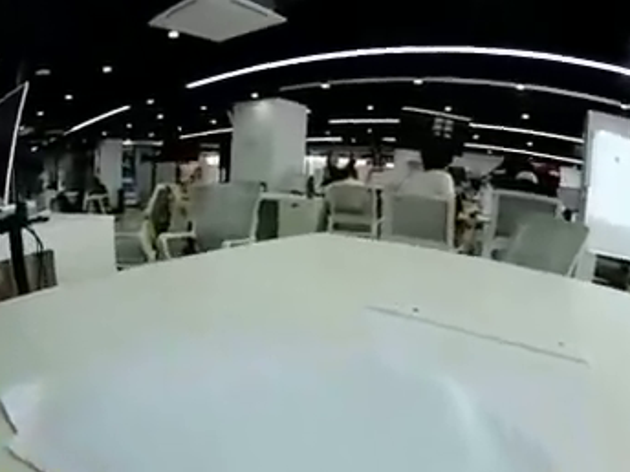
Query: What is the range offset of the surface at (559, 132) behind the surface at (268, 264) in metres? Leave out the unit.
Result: 4.14
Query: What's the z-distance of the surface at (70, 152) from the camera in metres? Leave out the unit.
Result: 4.96
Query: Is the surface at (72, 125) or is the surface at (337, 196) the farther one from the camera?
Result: surface at (72, 125)
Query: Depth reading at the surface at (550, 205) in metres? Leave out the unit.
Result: 2.01
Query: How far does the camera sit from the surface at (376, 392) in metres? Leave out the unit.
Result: 0.28
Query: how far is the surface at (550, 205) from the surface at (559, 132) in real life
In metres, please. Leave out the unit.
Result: 3.94
